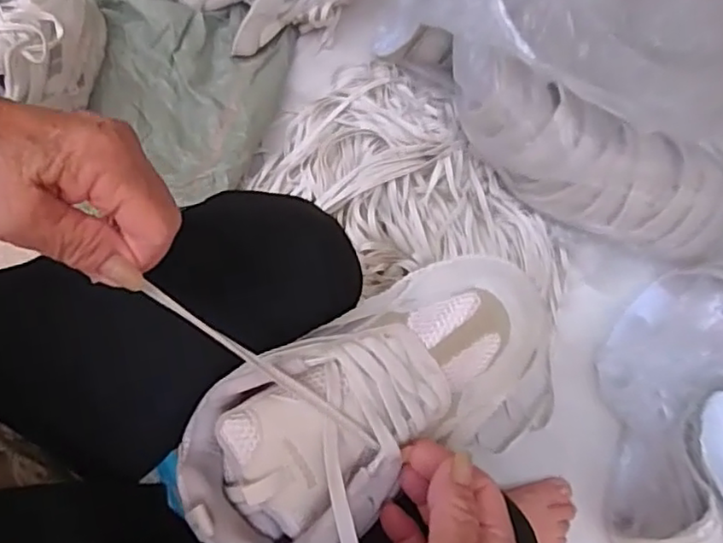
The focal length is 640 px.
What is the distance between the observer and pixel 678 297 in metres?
0.816

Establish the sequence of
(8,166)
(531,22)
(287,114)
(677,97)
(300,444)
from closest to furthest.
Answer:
(8,166), (300,444), (531,22), (677,97), (287,114)

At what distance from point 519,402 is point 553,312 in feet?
0.407

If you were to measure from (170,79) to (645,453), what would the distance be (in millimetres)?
769

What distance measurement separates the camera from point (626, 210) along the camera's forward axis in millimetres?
740

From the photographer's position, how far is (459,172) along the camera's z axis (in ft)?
2.578

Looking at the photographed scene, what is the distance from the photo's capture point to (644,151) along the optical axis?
0.695 meters

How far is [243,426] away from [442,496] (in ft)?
0.324

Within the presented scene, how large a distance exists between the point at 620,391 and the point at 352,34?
58.2cm

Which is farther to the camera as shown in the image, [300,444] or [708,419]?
[708,419]

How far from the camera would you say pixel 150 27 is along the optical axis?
2.854ft

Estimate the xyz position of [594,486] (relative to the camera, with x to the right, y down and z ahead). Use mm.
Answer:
(279, 259, 800)

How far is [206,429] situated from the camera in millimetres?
351

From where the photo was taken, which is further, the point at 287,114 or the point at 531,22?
the point at 287,114

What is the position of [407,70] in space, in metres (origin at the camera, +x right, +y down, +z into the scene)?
(0.061, -0.273, 0.862)

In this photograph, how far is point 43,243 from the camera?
0.240 meters

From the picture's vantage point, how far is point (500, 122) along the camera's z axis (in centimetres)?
69.3

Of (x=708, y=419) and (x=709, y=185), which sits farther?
(x=709, y=185)

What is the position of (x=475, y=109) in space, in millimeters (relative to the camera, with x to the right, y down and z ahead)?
(126, -180, 713)

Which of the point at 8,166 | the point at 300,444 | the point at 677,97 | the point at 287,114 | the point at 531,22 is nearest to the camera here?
the point at 8,166

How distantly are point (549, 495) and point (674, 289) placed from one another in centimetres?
30.1

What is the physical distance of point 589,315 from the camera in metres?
0.857

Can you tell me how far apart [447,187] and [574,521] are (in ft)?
1.376
